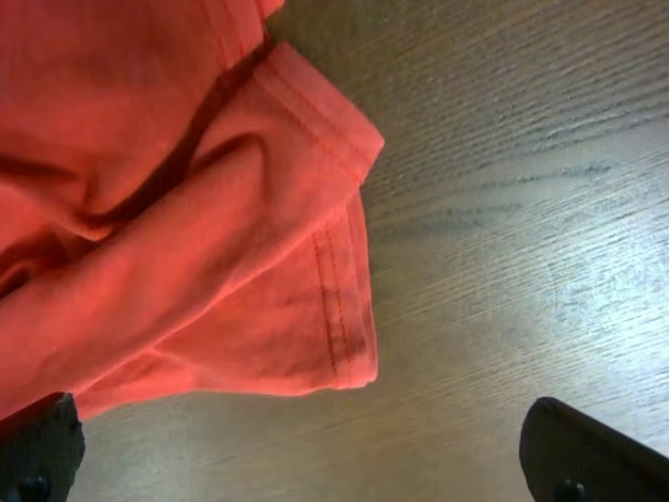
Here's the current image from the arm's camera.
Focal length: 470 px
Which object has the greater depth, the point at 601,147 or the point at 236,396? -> point at 236,396
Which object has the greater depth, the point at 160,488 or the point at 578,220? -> point at 160,488
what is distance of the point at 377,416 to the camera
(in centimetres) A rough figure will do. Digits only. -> 24
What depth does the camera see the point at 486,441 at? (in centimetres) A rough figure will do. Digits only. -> 24
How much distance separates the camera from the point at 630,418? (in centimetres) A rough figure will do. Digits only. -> 24
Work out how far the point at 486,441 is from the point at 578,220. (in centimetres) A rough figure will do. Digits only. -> 12
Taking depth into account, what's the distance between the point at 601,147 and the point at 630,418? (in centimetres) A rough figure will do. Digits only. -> 14
